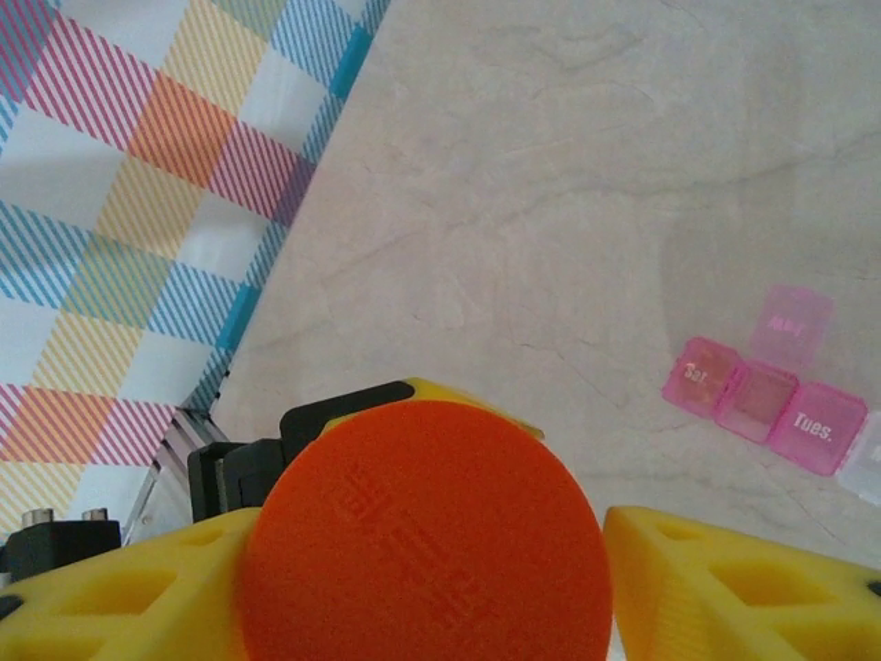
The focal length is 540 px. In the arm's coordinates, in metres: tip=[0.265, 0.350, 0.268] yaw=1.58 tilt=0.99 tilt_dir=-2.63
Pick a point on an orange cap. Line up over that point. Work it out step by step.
Orange cap: at (427, 533)
Going straight down, the gripper lands at: (442, 536)
Gap right in the picture ~ 0.008 m (measured parallel to the ground, though from here the point appears left of the landing spot)
Gap up in the picture ~ 0.000 m
Picture right, in the arm's axes = (cos(yaw), sin(yaw)) = (cos(1.58), sin(1.58)) = (-0.009, 1.000)
Picture up, in the arm's axes = (-sin(yaw), cos(yaw)) = (-1.000, -0.009)
Move = gap right * picture right + gap up * picture up = 0.008 * (-0.009, 1.000) + 0.000 * (-1.000, -0.009) = (0.000, 0.008) m
New position = tip + move = (0.265, 0.350) + (0.000, 0.008) = (0.265, 0.358) m
Distance to move = sqrt(0.000**2 + 0.008**2) = 0.008 m
Lined up to begin with (within 0.02 m)? 0.008 < 0.02, so yes
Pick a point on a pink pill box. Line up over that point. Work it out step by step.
Pink pill box: at (815, 433)
Going straight down, the gripper lands at: (442, 536)
Gap right in the picture ~ 0.049 m
Gap up in the picture ~ 0.043 m
Picture right, in the arm's axes = (cos(yaw), sin(yaw)) = (cos(1.58), sin(1.58)) = (-0.009, 1.000)
Picture up, in the arm's axes = (-sin(yaw), cos(yaw)) = (-1.000, -0.009)
Move = gap right * picture right + gap up * picture up = 0.049 * (-0.009, 1.000) + 0.043 * (-1.000, -0.009) = (-0.043, 0.049) m
New position = tip + move = (0.265, 0.350) + (-0.043, 0.049) = (0.222, 0.399) m
Distance to move = sqrt((-0.043)**2 + 0.049**2) = 0.065 m
Lined up to begin with (within 0.02 m)? 0.065 >= 0.02, so no
